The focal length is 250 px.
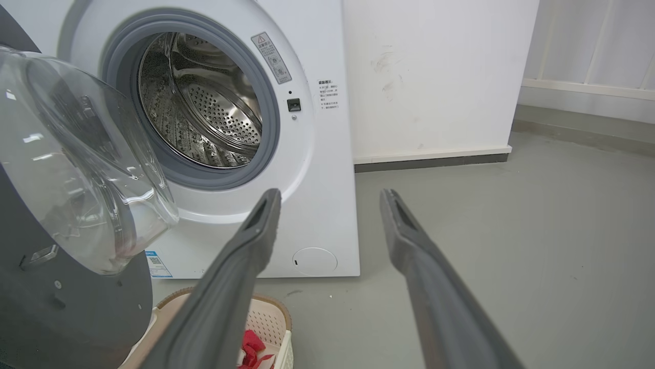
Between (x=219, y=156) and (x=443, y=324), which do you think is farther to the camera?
(x=219, y=156)

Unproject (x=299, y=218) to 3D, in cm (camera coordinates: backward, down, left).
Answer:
(-56.6, 8.0, 5.8)

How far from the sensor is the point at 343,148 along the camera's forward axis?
467 mm

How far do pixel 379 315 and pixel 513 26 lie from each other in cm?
102.4

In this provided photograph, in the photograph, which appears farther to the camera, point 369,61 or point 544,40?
point 544,40

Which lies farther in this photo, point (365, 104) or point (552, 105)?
point (552, 105)

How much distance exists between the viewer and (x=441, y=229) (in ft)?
2.675

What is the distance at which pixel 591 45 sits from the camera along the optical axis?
115.5 cm

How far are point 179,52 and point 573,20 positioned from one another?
5.763 feet

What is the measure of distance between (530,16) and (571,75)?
2.505ft

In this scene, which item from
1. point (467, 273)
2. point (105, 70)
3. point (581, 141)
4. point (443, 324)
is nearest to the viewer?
point (443, 324)

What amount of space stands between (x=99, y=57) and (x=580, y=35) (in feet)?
6.191

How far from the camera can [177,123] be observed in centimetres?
77.7

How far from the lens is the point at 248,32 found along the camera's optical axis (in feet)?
1.294

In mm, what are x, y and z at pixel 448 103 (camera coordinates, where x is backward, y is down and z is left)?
(-984, -309, -484)

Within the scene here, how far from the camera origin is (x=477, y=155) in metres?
1.083

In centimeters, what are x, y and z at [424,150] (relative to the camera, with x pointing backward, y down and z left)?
(-108.5, -13.9, -42.8)

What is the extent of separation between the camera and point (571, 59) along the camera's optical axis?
123.9 cm

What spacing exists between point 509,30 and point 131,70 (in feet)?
3.668

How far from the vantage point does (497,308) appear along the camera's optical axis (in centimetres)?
57.7

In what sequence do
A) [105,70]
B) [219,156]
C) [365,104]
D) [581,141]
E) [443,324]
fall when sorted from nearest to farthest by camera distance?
[443,324], [105,70], [219,156], [365,104], [581,141]

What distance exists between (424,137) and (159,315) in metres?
1.039

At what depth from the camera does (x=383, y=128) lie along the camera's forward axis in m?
1.052
